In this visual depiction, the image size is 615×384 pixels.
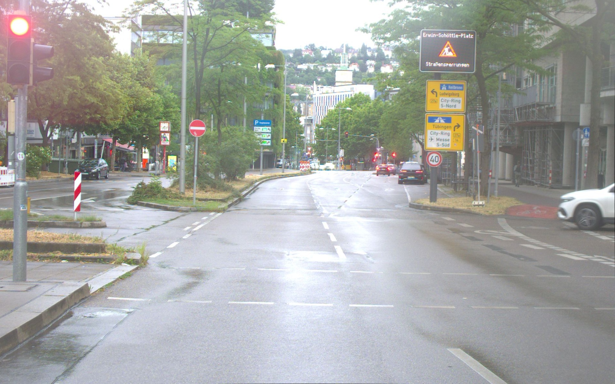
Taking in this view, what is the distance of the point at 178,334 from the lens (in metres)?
10.2

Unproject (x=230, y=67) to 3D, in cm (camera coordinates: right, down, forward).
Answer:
(-387, -618, 5665)

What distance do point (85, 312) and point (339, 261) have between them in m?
7.00

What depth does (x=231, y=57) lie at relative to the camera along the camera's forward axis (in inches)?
2219

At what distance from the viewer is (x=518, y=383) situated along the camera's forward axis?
8.05m

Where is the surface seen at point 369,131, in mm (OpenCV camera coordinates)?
(2473, -2167, 42094)

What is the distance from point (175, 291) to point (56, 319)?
3.06 m

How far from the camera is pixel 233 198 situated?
4258cm

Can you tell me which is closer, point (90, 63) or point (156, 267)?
point (156, 267)

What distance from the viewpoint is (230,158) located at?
55466 millimetres

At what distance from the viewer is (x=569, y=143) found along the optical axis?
73.3 metres

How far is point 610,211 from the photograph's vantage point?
29.5 m

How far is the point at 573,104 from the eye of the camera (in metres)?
65.8

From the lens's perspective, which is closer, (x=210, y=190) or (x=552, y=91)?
(x=210, y=190)

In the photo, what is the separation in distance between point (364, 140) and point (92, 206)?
54.7 feet

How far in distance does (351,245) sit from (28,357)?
42.9 feet

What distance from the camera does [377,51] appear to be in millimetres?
41692

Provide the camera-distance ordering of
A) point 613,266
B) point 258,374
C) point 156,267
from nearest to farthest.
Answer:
1. point 258,374
2. point 156,267
3. point 613,266

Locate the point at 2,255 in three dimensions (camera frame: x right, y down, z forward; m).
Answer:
(-4.61, 1.01, 16.69)

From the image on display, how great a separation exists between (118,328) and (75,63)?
217ft

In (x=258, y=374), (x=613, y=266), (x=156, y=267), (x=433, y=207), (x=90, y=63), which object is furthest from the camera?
(x=90, y=63)

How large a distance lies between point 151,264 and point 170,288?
9.96 feet

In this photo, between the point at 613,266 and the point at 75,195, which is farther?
the point at 75,195
